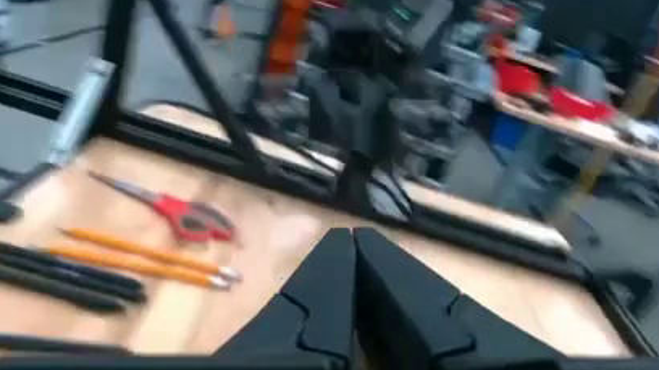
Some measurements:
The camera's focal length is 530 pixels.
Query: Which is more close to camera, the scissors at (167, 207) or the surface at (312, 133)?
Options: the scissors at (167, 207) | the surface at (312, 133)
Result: the surface at (312, 133)
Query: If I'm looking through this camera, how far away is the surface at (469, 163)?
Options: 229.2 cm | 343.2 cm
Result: 343.2 cm
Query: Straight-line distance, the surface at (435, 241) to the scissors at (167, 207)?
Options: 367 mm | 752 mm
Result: 367 mm
